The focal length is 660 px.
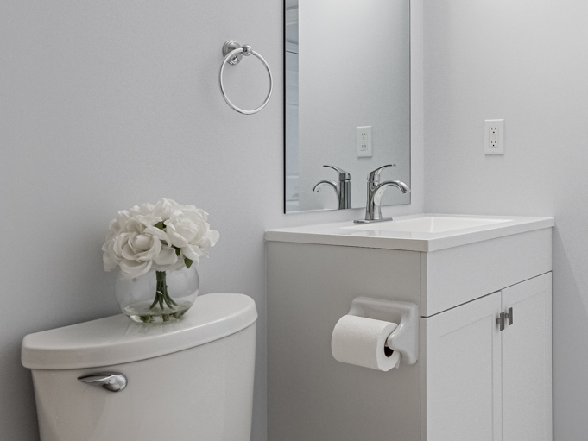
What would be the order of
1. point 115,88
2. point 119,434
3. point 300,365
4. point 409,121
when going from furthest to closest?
point 409,121
point 300,365
point 115,88
point 119,434

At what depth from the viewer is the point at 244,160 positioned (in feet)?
5.43

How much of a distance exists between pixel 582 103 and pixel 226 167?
1092 mm

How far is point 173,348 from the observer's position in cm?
121

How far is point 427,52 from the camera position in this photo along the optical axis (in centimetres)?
224

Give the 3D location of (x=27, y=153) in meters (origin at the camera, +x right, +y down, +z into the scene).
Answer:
(-0.46, -0.13, 1.27)

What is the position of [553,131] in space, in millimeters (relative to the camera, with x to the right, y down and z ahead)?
(822, -283, 1948)

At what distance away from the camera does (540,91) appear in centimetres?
197

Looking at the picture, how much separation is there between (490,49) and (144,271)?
1.40 m

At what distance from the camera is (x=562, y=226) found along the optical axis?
1953 mm

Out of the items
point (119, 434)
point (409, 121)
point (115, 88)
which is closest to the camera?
point (119, 434)

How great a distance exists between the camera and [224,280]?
5.32 feet

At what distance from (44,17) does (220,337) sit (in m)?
0.67

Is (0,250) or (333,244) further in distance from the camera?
(333,244)

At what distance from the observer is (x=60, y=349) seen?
1.18 m

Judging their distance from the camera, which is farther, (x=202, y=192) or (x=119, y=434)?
(x=202, y=192)

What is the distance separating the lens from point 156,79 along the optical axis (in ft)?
4.80

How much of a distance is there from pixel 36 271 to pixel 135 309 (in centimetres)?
19

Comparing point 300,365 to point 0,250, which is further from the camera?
point 300,365

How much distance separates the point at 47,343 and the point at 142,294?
172mm

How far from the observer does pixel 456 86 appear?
2171 mm

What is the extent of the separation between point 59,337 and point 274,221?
644mm

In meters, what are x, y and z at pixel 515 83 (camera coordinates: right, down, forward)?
(0.73, -0.45, 2.02)
